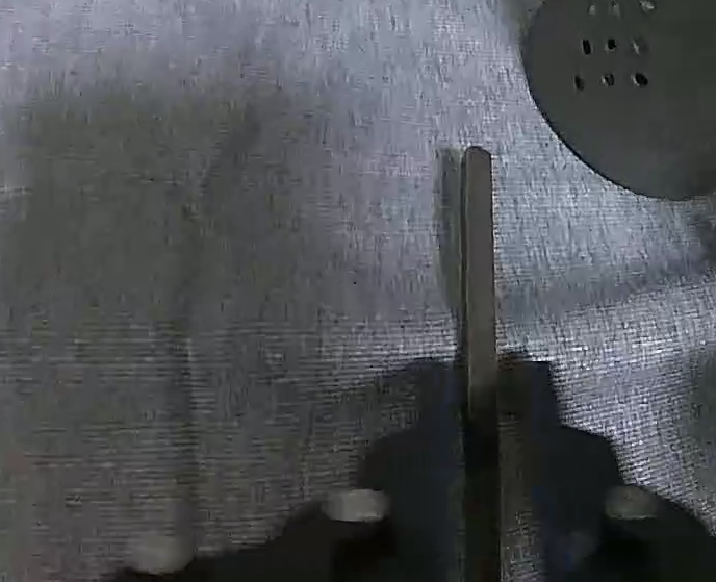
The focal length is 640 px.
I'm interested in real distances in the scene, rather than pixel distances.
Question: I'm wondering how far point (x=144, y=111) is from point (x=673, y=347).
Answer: Around 138 millimetres, point to point.

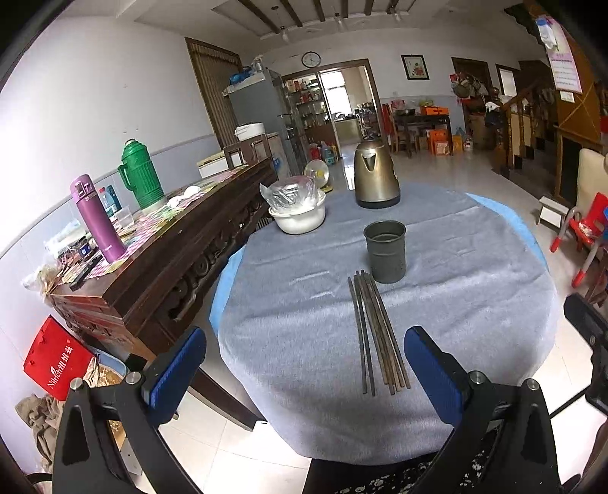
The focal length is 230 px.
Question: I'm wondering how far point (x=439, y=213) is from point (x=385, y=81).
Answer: Around 4442 millimetres, point to point.

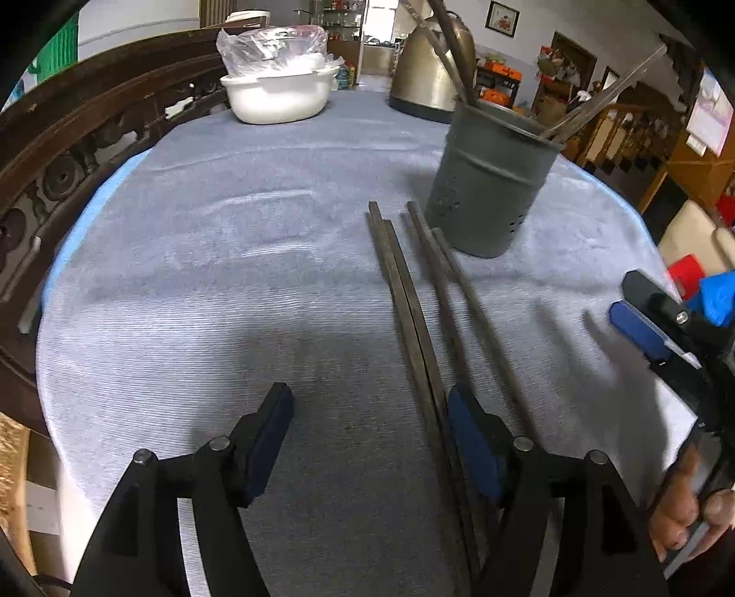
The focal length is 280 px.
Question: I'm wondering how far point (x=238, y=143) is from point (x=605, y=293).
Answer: Around 436 millimetres, point to point.

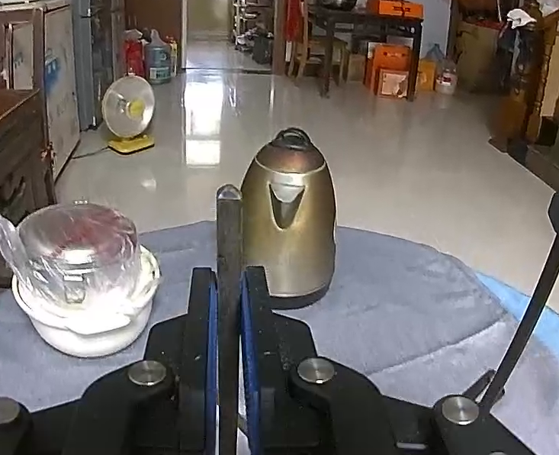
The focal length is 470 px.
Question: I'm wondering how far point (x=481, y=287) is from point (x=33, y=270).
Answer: Around 647 millimetres, point to point.

